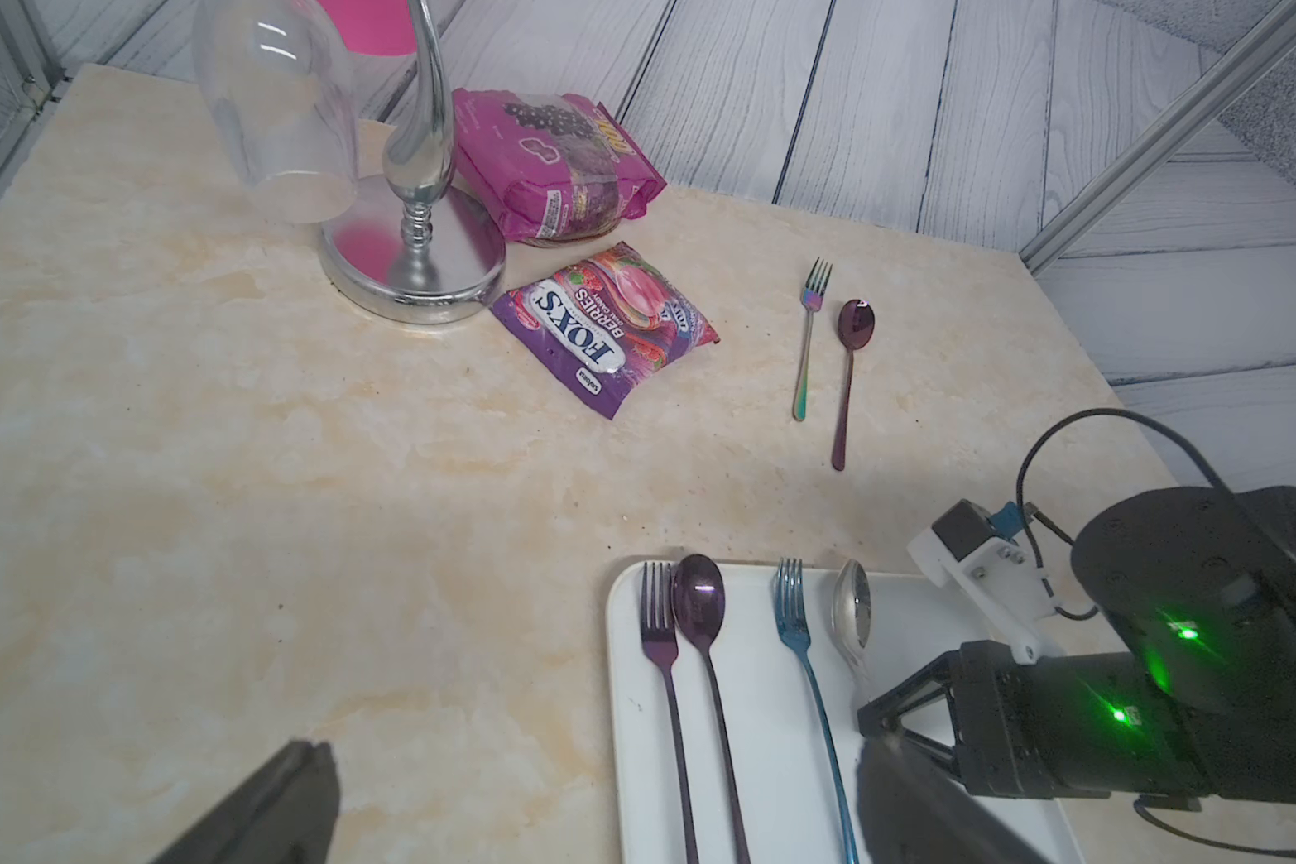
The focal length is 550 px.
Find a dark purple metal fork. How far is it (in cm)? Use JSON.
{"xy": [661, 650], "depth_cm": 33.5}
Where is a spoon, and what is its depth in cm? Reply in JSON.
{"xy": [854, 325], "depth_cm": 54.5}
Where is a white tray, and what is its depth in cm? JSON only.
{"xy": [783, 815], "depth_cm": 31.3}
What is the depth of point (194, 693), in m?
0.268
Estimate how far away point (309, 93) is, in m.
0.271
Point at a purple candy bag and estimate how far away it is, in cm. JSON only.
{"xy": [551, 164], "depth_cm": 44.3}
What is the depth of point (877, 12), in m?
0.576
